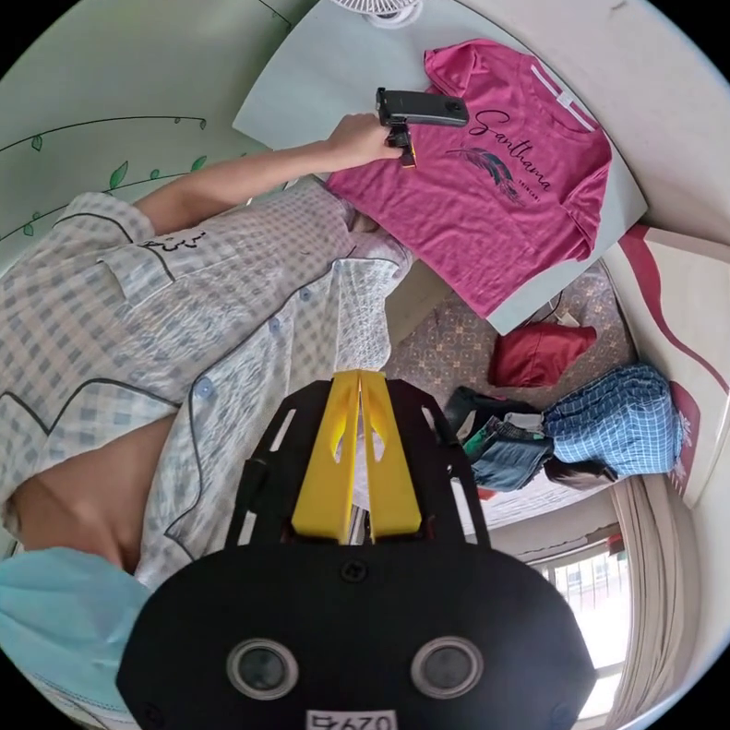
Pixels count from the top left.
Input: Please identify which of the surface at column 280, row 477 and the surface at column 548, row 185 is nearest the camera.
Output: The surface at column 280, row 477
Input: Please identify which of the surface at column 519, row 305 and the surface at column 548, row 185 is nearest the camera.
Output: The surface at column 548, row 185
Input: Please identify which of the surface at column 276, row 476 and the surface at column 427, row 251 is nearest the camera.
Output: The surface at column 276, row 476
